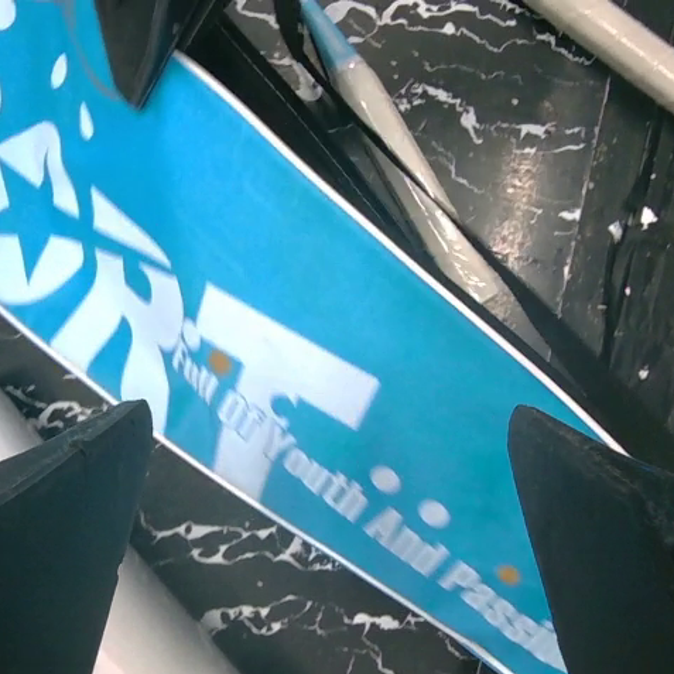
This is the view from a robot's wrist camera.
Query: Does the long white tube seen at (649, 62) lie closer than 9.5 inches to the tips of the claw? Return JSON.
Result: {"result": false}
